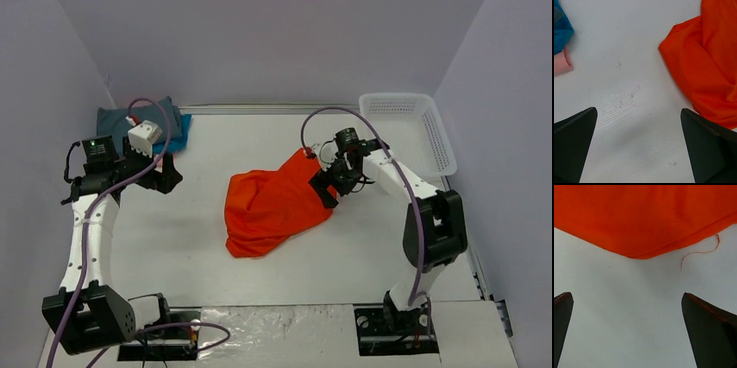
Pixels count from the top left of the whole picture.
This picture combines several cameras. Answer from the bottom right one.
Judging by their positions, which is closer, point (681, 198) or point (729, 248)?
point (681, 198)

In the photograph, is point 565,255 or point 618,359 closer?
point 565,255

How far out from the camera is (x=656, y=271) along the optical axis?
0.900ft

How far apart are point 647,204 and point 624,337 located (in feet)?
0.707

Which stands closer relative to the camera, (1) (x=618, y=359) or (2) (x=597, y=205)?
(2) (x=597, y=205)

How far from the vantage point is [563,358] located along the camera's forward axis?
1.086 ft

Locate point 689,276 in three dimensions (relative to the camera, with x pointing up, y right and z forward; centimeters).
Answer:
(0.0, 6.2, 28.2)

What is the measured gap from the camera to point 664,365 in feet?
1.153

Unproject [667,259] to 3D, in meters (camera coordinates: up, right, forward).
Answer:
(0.024, 0.031, 0.268)

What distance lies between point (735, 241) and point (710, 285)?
7.1 centimetres

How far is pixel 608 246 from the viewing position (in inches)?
9.42

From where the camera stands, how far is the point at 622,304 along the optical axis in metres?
0.294

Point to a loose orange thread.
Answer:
[700,252]

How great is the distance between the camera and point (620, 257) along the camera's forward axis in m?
0.262

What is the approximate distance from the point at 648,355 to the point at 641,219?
23.6 centimetres

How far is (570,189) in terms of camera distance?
20.4 cm

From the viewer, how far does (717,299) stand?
30.2 cm
